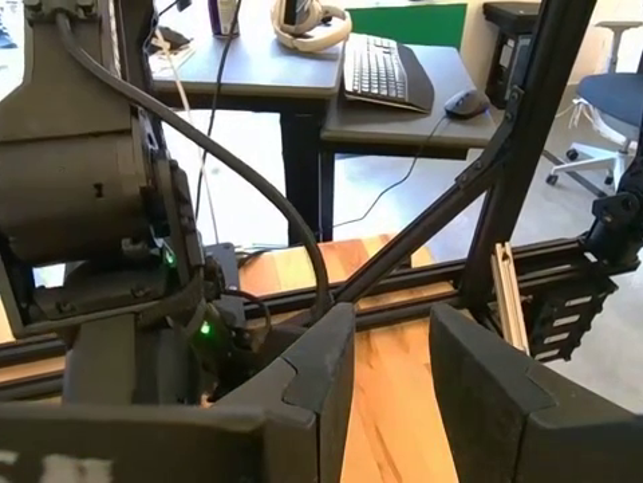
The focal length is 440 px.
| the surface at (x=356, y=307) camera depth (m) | 0.572 |
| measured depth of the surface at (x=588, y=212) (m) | 2.227 |
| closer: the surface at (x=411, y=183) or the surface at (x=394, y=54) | surface at (x=394, y=54) |
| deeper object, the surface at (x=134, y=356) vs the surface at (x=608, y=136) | surface at (x=608, y=136) |
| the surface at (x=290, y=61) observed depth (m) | 0.916 |
